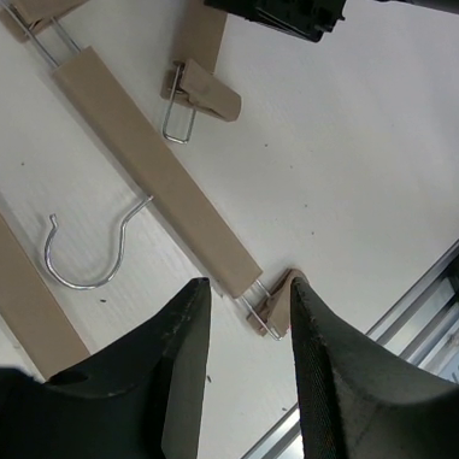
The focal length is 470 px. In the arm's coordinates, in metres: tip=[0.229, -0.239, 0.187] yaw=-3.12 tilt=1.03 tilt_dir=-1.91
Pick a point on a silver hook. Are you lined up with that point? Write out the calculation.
Silver hook: pixel (139, 207)
Where the gripper would land, going straight down: (112, 274)
Offset right in the picture ≈ 0.016 m
Offset up in the picture ≈ 0.044 m
Picture right, in the arm's axes = (cos(yaw), sin(yaw)) = (cos(-3.12), sin(-3.12)) = (-1.000, -0.022)
Picture up, in the arm's axes = (-sin(yaw), cos(yaw)) = (0.022, -1.000)
Move = offset right × picture right + offset up × picture up = 0.016 × (-1.000, -0.022) + 0.044 × (0.022, -1.000) = (-0.015, -0.044) m
New position = tip + move = (0.229, -0.239) + (-0.015, -0.044) = (0.214, -0.283) m
Distance to move = √((-0.015)² + (-0.044)²) = 0.046 m
Lined up (within 0.02 m)? 0.046 ≥ 0.02, so no
